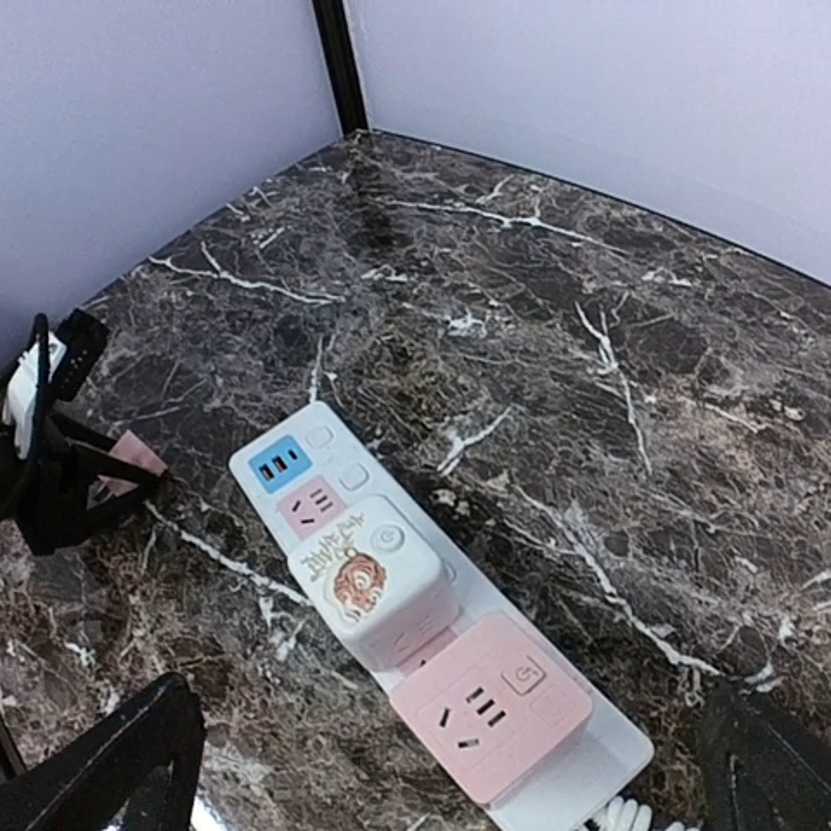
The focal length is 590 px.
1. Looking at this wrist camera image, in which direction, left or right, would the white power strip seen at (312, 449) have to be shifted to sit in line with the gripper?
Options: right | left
right
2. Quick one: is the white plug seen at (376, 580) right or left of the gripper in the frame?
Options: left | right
left
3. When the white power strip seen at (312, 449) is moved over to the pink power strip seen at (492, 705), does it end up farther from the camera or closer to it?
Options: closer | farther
closer
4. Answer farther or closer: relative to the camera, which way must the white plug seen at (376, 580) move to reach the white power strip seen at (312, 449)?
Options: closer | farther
farther
